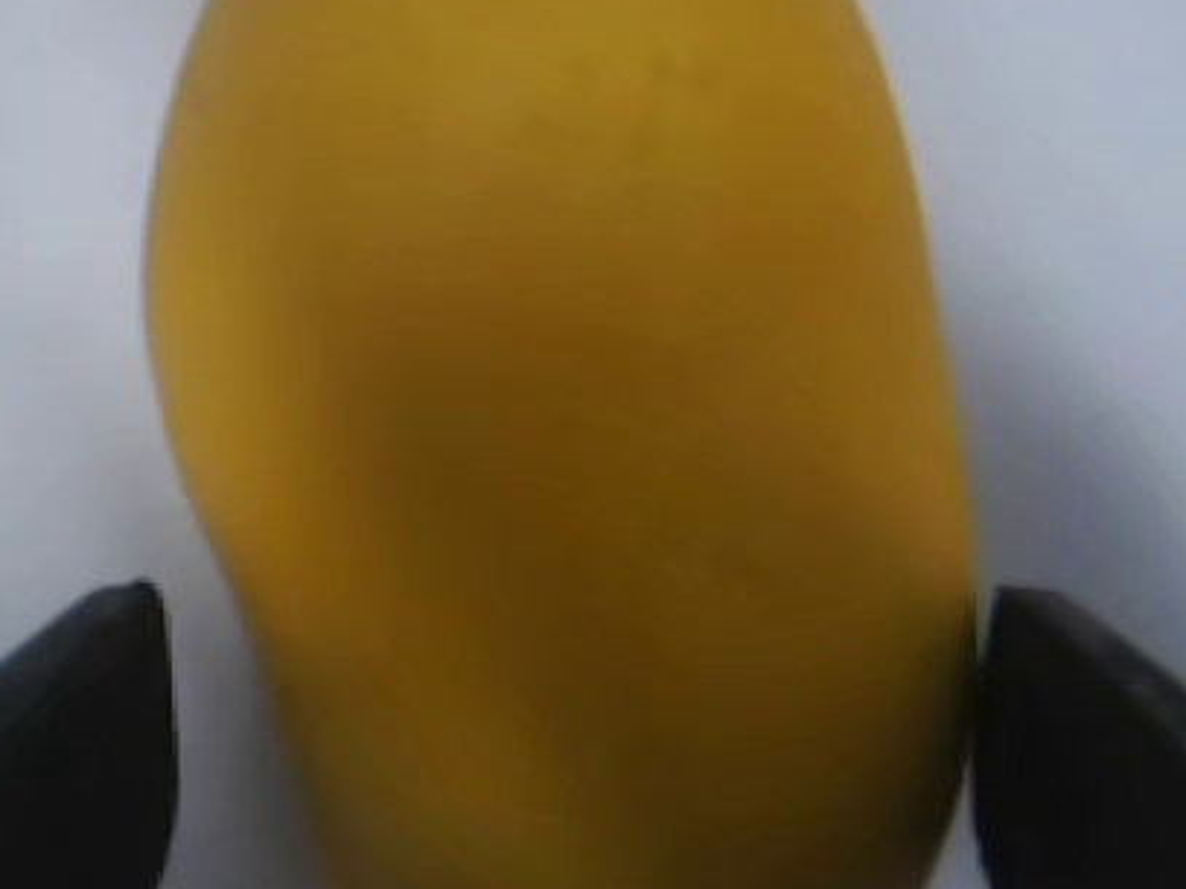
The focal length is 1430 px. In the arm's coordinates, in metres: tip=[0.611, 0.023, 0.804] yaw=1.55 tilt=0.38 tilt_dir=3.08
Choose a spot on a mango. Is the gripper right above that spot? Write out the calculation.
Mango: at (552, 371)
Spot straight below the gripper: (569, 729)
Error right in the picture ≈ -0.002 m
Error up in the picture ≈ 0.031 m
Picture right, in the arm's axes = (cos(yaw), sin(yaw)) = (cos(1.55), sin(1.55)) = (0.021, 1.000)
Picture up, in the arm's axes = (-sin(yaw), cos(yaw)) = (-1.000, 0.021)
Move = error right · picture right + error up · picture up = -0.002 · (0.021, 1.000) + 0.031 · (-1.000, 0.021) = (-0.031, -0.001) m
Target = tip + move = (0.611, 0.023) + (-0.031, -0.001) = (0.580, 0.022) m
Length of the move = √((-0.031)² + (-0.001)²) = 0.031 m
Lined up (within 0.02 m)? 0.031 ≥ 0.02, so no
